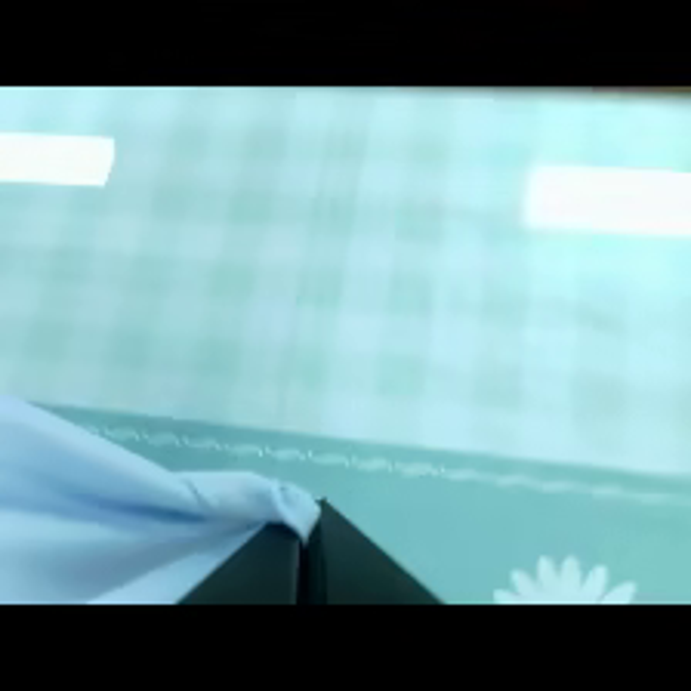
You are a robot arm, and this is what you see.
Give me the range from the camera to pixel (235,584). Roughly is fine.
5 inches
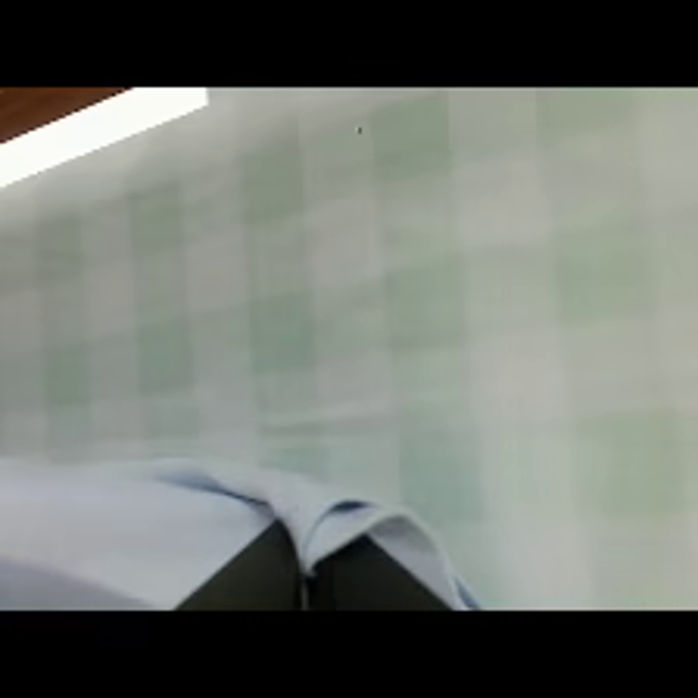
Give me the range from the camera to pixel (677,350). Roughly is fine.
12 inches
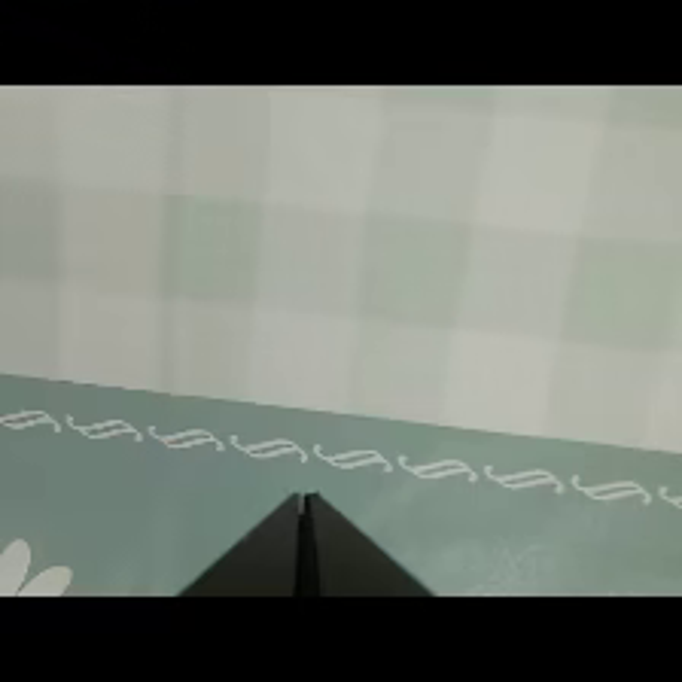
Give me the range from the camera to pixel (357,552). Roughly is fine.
6 inches
